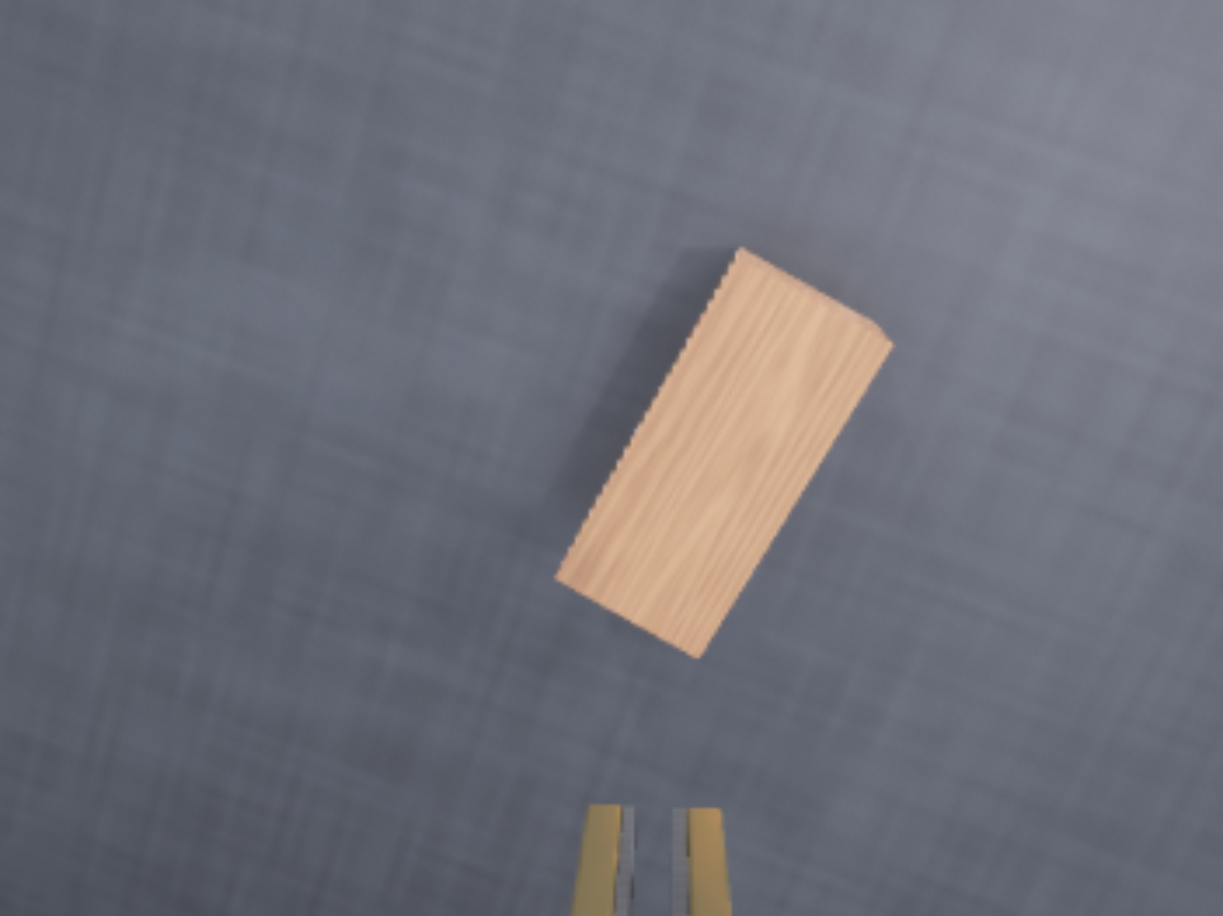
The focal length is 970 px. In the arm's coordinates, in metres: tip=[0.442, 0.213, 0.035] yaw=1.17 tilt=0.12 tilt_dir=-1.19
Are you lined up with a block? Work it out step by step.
Block: at (722, 454)
Spot straight below the gripper: (702, 537)
Gap right in the image ≈ 0.004 m
Gap up in the image ≈ 0.018 m
Image right, in the arm's axes = (cos(yaw), sin(yaw)) = (cos(1.17), sin(1.17)) = (0.390, 0.921)
Image up, in the arm's axes = (-sin(yaw), cos(yaw)) = (-0.921, 0.390)
Move = gap right * image right + gap up * image up = 0.004 * (0.390, 0.921) + 0.018 * (-0.921, 0.390) = (-0.015, 0.011) m
New position = tip + move = (0.442, 0.213) + (-0.015, 0.011) = (0.427, 0.224) m
Length of the move = sqrt((-0.015)^2 + 0.011^2) = 0.019 m
Lined up (within 0.02 m)? 0.019 < 0.02, so yes
